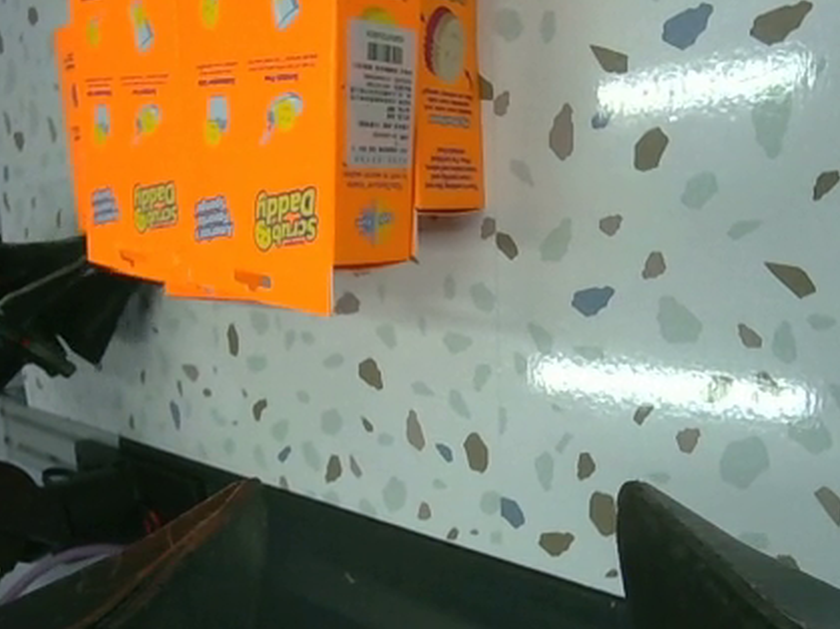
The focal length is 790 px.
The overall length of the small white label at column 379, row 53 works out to 4.8 centimetres.
